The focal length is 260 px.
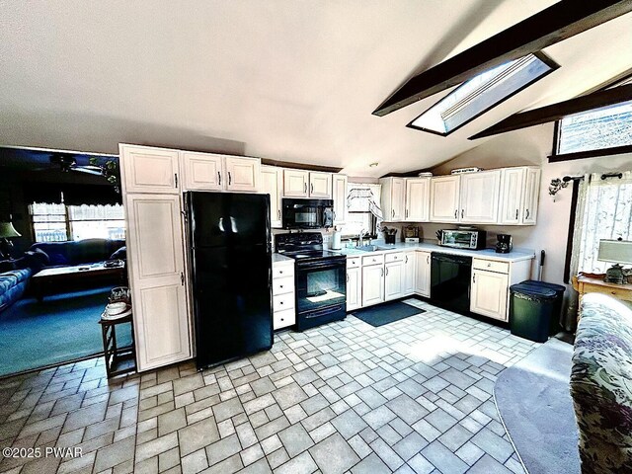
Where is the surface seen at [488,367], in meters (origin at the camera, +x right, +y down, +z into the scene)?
(1.73, 1.31, 2.64)

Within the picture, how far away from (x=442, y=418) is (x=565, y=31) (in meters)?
2.78

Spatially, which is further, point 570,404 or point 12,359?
point 12,359

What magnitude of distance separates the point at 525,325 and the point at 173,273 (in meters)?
4.12

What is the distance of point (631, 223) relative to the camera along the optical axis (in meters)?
3.00

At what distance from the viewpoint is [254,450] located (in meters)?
1.75

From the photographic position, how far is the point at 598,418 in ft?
3.29

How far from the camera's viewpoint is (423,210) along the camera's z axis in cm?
466

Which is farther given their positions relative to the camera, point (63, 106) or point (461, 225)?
point (461, 225)

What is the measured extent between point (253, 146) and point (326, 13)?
1732 millimetres

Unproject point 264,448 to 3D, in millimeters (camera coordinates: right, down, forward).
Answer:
(-347, 1416, 1761)

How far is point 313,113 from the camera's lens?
2680mm

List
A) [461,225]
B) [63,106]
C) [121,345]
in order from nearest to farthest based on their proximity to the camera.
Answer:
[63,106]
[121,345]
[461,225]

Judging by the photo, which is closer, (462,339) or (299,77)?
(299,77)

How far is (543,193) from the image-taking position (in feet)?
12.1

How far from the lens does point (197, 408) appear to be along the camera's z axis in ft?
6.98

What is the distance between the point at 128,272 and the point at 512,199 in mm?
4734

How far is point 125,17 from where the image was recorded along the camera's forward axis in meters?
1.45

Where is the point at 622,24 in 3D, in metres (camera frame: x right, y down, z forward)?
(2.50, -1.73, 2.14)

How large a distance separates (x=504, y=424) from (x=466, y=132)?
3.48 meters

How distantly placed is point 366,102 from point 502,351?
3096 millimetres

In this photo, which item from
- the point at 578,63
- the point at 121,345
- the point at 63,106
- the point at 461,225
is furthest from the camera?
the point at 461,225

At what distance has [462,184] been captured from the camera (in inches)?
164
